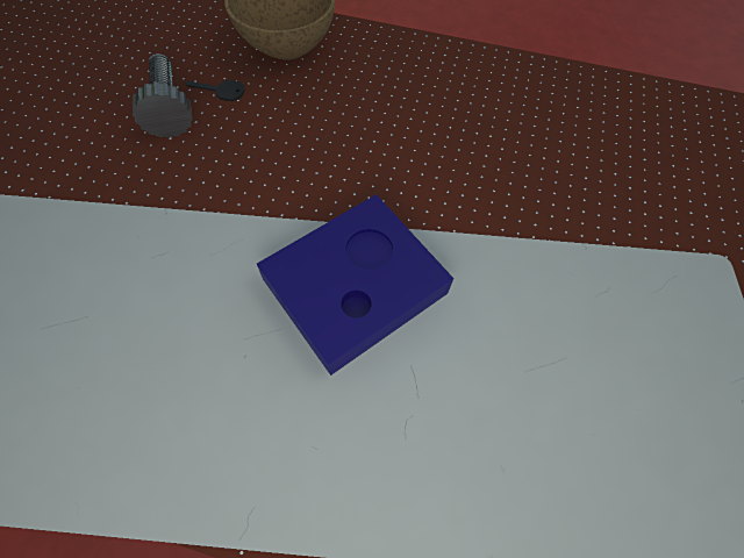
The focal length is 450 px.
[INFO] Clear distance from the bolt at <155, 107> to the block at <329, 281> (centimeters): 17.0
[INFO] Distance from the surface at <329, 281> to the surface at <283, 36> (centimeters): 25.3
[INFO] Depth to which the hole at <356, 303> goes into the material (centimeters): 1.1
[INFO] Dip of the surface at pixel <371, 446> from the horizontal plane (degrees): 0
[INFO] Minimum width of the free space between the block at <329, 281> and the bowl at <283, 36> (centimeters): 18.7
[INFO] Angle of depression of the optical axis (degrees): 62
